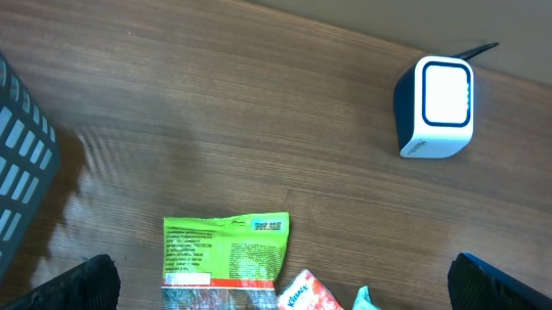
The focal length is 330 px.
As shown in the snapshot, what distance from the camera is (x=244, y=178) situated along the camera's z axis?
0.425 m

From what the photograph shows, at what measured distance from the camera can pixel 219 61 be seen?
1.566 ft

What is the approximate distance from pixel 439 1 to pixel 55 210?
55.8cm

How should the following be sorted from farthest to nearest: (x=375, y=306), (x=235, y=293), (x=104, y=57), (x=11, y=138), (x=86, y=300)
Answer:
(x=104, y=57) → (x=375, y=306) → (x=235, y=293) → (x=11, y=138) → (x=86, y=300)

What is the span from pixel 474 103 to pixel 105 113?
21.63 inches

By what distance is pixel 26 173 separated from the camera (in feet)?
1.061

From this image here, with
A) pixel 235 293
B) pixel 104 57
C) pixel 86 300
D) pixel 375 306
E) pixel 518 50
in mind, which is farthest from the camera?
pixel 518 50

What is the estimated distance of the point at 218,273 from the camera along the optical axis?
356mm

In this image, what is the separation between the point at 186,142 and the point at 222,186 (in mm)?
74

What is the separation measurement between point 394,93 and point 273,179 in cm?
22.9

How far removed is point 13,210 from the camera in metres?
0.322

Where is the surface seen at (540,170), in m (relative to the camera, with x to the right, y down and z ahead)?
(0.417, 0.024, 0.507)

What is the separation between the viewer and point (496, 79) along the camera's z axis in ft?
1.821

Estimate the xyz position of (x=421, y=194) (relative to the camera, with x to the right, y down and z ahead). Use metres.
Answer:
(0.204, 0.056, 0.458)

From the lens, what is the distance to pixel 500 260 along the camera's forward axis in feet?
1.456

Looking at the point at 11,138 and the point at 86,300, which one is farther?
the point at 11,138

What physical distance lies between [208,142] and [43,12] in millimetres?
293

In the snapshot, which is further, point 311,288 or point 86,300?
point 311,288

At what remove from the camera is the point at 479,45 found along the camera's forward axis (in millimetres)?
515

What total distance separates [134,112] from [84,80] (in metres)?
0.079

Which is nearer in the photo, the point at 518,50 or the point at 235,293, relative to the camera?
the point at 235,293

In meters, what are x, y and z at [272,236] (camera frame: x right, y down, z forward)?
(-0.003, 0.094, 0.384)

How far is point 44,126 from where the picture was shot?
1.153ft
